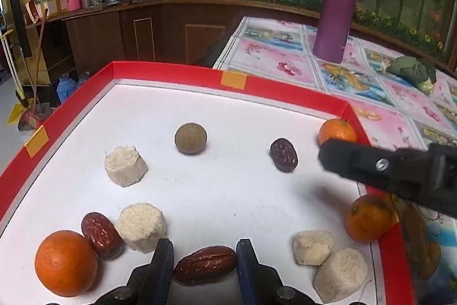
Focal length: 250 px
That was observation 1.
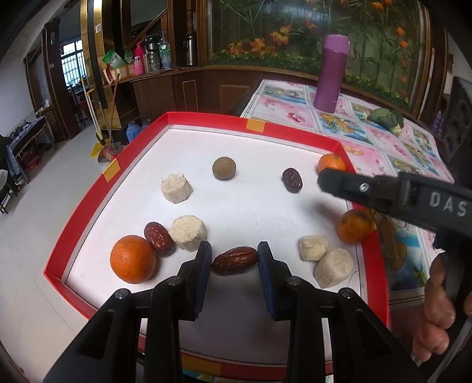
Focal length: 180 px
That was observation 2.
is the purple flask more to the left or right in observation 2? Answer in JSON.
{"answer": "right"}
